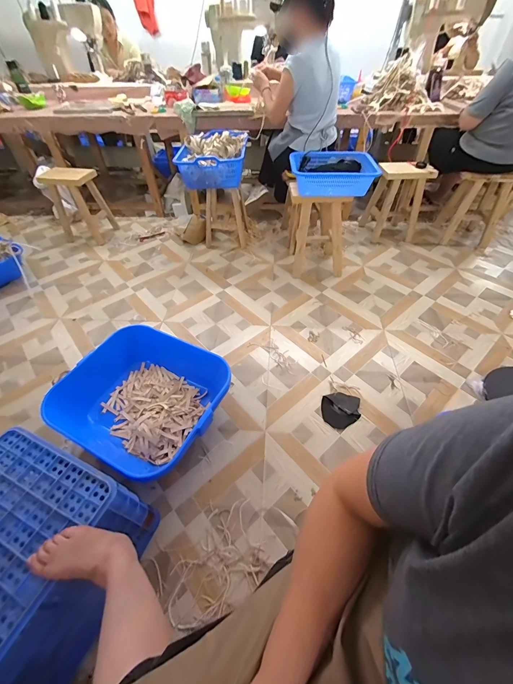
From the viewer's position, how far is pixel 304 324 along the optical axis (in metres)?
1.542

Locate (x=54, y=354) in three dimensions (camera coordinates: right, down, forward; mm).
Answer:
(-1029, 62, 1443)

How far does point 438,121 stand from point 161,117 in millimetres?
1805

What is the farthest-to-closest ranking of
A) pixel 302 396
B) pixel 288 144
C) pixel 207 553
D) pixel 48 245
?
pixel 48 245 → pixel 288 144 → pixel 302 396 → pixel 207 553

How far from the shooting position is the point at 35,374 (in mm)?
1367

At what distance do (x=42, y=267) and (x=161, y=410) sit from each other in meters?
1.647

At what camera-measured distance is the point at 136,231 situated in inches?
89.93

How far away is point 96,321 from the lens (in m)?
1.621

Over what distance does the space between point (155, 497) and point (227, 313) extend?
994 mm

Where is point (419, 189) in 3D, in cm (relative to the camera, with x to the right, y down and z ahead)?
(120.8, -113.1, 209.6)

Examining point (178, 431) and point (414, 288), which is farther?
point (414, 288)

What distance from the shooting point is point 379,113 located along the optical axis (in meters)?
1.866

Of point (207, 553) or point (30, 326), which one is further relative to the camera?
point (30, 326)

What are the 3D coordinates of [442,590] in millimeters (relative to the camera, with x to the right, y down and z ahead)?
(120, 160, 183)

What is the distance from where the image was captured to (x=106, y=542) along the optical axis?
619 mm

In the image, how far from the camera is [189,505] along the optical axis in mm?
968

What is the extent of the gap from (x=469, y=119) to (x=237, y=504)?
7.527ft

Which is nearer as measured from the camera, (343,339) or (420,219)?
(343,339)

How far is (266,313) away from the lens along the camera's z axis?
1.619 metres

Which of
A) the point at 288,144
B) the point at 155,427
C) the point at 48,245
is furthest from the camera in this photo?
the point at 48,245

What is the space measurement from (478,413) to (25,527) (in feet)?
2.897

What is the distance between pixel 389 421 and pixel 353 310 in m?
0.685

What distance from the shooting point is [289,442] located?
111.2 cm
